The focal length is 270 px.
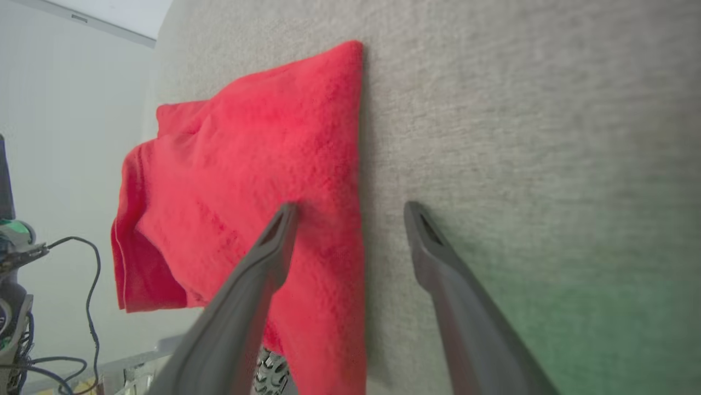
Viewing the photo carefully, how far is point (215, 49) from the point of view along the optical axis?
21.9 cm

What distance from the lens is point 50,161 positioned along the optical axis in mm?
770

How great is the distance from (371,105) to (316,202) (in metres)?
0.045

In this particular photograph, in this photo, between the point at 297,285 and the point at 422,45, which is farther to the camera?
the point at 297,285

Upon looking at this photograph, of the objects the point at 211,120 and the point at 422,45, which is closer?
the point at 422,45

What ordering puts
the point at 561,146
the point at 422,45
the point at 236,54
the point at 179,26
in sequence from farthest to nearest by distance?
the point at 179,26, the point at 236,54, the point at 422,45, the point at 561,146

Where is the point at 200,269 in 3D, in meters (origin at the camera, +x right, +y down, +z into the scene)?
(-0.089, 0.045, 0.157)

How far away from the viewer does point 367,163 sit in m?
0.112

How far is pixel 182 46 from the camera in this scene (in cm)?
29.6

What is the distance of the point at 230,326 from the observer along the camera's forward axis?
61 mm

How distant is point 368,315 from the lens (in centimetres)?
11.9

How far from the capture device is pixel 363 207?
11.5 cm

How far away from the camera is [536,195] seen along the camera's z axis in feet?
0.239

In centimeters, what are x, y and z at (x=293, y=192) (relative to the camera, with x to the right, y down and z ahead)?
(-2.4, 0.0, 11.6)

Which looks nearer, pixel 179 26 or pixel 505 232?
pixel 505 232

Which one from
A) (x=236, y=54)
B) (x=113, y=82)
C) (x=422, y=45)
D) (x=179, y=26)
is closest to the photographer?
(x=422, y=45)

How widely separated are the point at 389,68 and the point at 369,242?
0.070 metres

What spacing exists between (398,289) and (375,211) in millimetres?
32

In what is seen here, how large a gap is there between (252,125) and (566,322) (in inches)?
5.70

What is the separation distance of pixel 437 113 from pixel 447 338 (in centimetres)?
6.8

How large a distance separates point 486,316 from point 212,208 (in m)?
0.145

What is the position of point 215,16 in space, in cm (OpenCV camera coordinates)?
(-11.6, -15.3, 22.7)

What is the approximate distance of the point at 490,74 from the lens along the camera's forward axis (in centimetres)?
7.9
